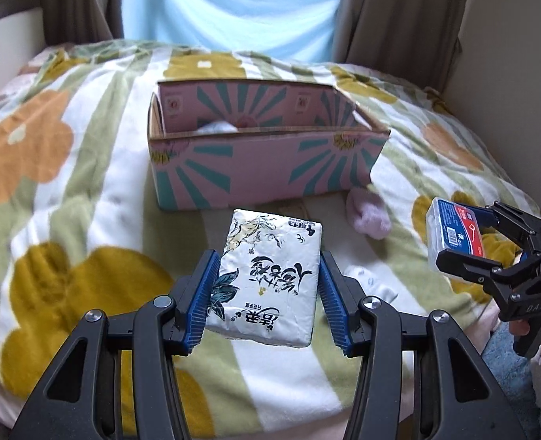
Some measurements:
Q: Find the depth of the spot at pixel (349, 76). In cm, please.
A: 77.2 centimetres from the camera.
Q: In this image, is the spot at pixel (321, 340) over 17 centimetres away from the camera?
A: yes
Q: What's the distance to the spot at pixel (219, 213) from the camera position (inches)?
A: The camera is 11.6 inches from the spot at pixel (219, 213).
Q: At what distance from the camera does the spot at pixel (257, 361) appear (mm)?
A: 193 millimetres or so.
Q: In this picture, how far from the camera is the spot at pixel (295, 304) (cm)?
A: It's roughly 9.9 centimetres from the lens.
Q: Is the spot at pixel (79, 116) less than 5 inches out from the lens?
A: no
